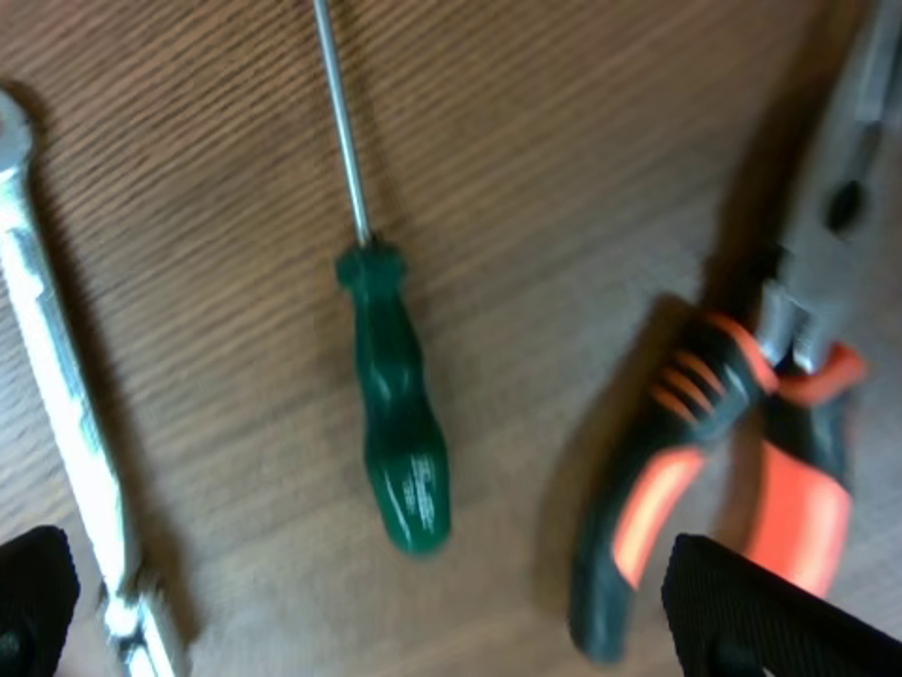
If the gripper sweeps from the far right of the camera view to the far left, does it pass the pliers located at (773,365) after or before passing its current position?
before
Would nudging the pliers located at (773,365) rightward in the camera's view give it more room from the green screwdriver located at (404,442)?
yes
